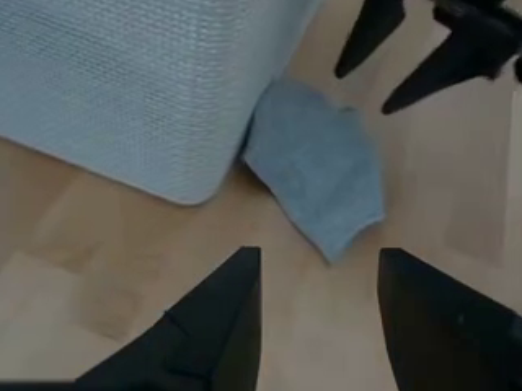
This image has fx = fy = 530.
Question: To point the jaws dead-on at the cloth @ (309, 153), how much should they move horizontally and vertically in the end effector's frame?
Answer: Right: 0.5 inches, down: 2.2 inches.

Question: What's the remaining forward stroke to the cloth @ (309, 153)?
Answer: 10.3 inches.

